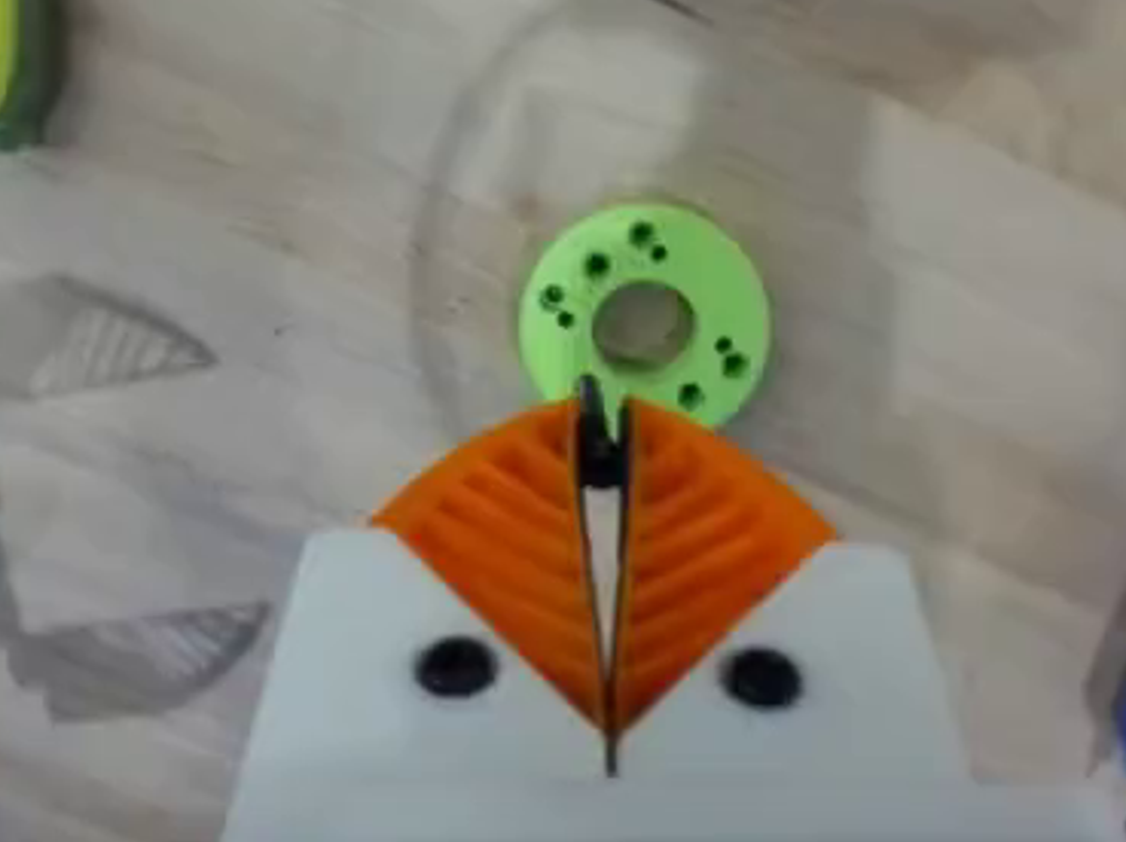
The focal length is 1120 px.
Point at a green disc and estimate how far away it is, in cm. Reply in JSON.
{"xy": [651, 242], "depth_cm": 38.8}
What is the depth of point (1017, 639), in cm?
44.3
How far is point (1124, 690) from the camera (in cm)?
44.8
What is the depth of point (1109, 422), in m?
0.42
